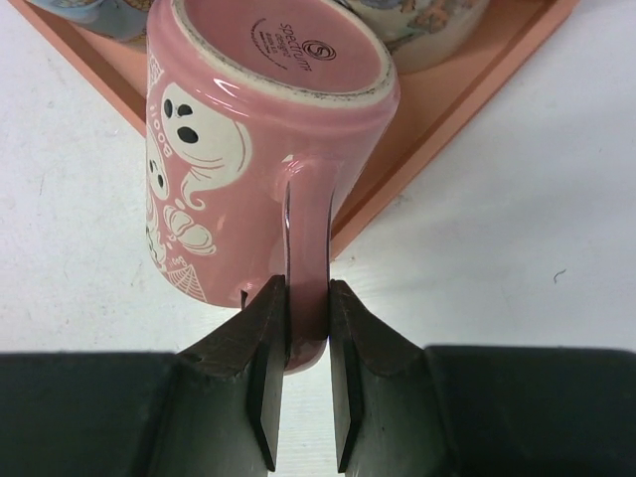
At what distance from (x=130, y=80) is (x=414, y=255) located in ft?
0.70

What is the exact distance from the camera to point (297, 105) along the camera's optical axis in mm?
111

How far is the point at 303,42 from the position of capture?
0.430 feet

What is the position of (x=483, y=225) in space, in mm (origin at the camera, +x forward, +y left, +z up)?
(241, -104, 7)

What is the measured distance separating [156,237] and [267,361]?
101mm

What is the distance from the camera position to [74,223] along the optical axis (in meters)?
0.29

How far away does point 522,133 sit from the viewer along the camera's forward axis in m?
0.23

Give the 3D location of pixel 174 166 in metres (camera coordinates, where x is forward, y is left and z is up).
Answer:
(0.128, 0.046, 0.023)

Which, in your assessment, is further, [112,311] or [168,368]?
[112,311]

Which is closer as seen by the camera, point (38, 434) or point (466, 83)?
point (38, 434)

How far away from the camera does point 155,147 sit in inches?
5.11

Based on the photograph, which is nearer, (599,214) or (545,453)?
(545,453)

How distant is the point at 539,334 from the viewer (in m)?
0.25

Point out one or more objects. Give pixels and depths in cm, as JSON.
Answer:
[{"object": "salmon tray", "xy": [427, 149], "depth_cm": 20.6}]

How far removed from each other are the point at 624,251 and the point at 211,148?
0.24 meters

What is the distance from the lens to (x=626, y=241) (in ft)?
0.75

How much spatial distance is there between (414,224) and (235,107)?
16.7 centimetres

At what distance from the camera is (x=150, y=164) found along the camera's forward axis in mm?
137
